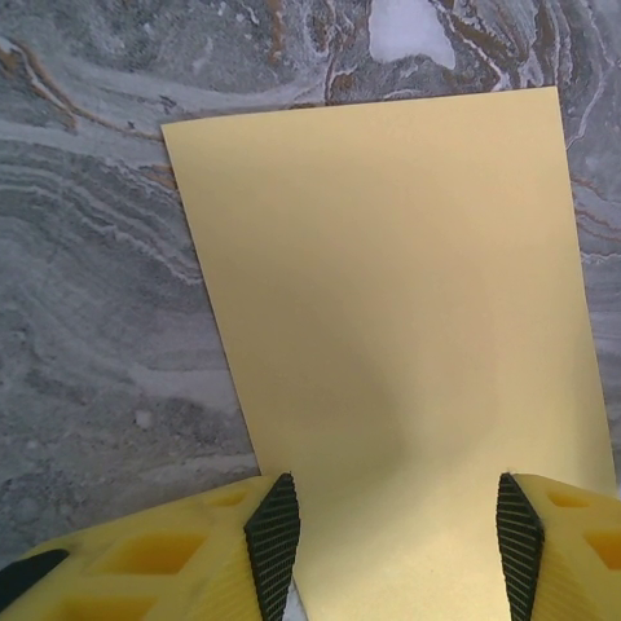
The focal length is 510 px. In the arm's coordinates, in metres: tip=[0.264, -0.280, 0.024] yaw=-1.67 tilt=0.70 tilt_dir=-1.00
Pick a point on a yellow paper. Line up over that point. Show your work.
Yellow paper: at (388, 252)
Where the gripper would land: (361, 481)
Gap right in the image: about 0.005 m
Gap up in the image: about 0.047 m
Image right, in the arm's axes = (cos(yaw), sin(yaw)) = (cos(-1.67), sin(-1.67)) = (-0.099, -0.995)
Image up, in the arm's axes = (-sin(yaw), cos(yaw)) = (0.995, -0.099)
Move = gap right * image right + gap up * image up = 0.005 * (-0.099, -0.995) + 0.047 * (0.995, -0.099) = (0.046, -0.010) m
Target = tip + move = (0.264, -0.280) + (0.046, -0.010) = (0.310, -0.290) m
Distance to move = sqrt(0.046^2 + (-0.010)^2) = 0.047 m
Already lined up (within 0.02 m)? 0.047 >= 0.02, so no
